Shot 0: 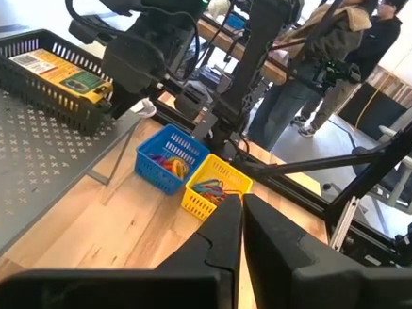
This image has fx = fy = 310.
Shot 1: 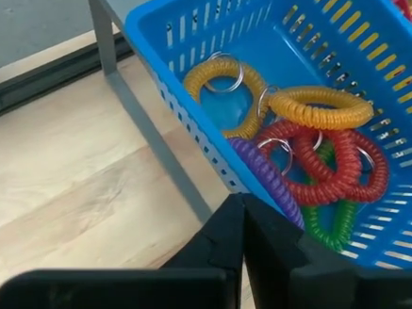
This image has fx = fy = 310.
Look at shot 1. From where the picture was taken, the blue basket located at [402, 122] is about 152 mm away.
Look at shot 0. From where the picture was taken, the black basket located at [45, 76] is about 371 mm away.
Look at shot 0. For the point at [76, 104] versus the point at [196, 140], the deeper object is the point at [196, 140].
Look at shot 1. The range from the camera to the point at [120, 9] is 185 mm.
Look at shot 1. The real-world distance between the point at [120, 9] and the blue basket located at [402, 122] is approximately 172 mm.
